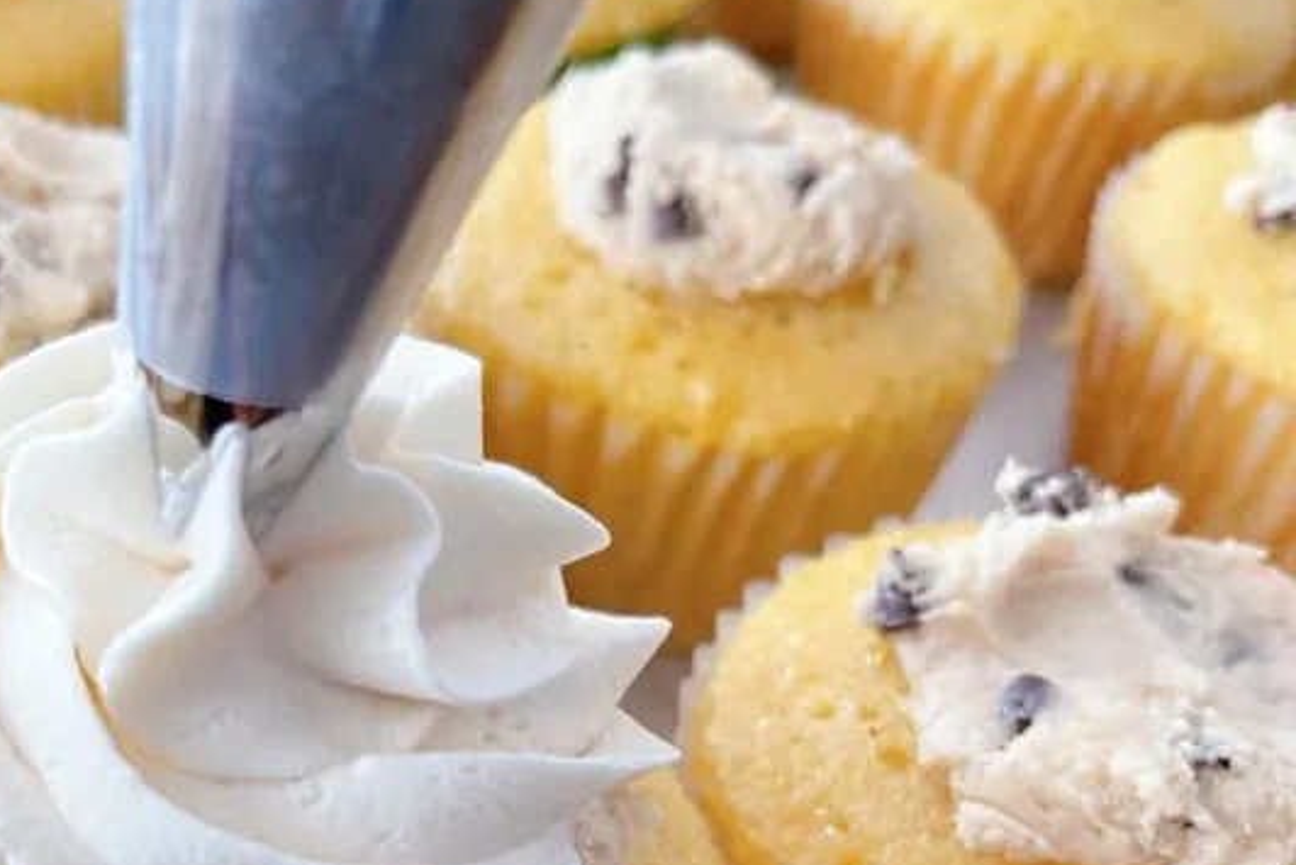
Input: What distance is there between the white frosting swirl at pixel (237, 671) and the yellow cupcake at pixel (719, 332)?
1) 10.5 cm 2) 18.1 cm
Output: 1
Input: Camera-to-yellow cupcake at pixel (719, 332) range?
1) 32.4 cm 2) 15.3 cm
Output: 1
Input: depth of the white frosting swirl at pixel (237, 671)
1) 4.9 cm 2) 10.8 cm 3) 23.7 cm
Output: 3
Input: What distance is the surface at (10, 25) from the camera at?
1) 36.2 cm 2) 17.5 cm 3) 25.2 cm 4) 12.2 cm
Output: 1
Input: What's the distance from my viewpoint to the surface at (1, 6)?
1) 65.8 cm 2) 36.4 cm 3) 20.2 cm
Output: 2
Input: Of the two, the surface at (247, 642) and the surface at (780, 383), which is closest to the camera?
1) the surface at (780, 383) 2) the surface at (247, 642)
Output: 2
